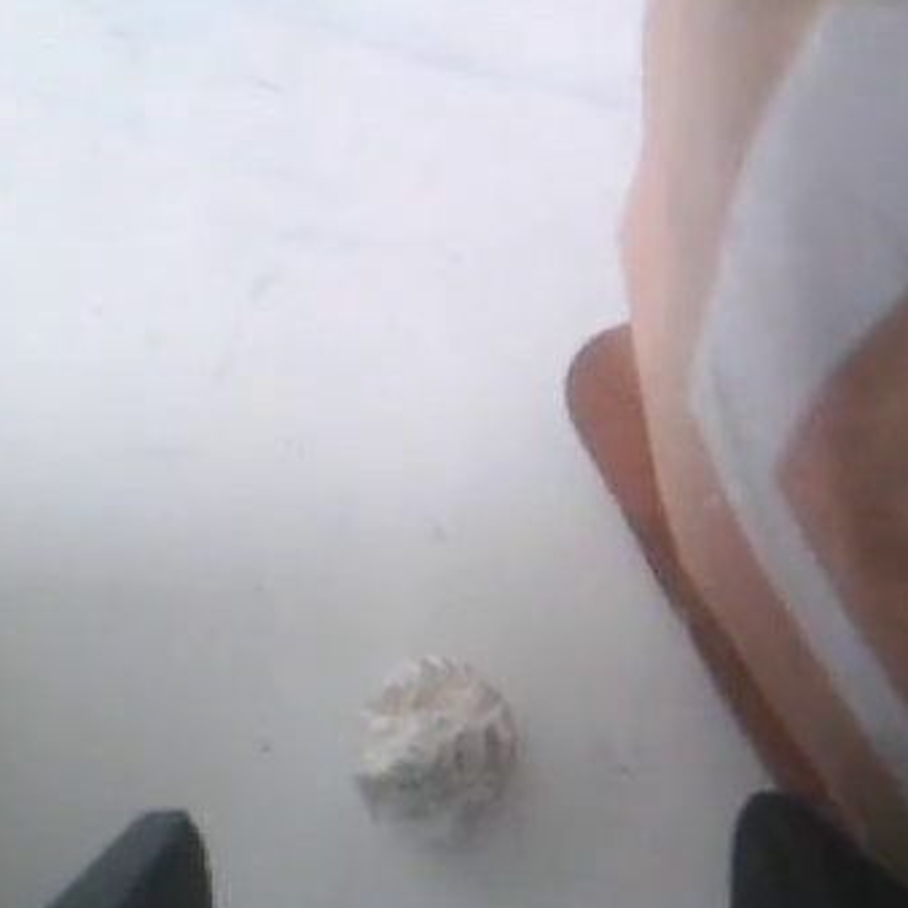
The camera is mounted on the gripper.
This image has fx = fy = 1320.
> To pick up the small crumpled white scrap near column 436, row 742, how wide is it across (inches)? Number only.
0.7
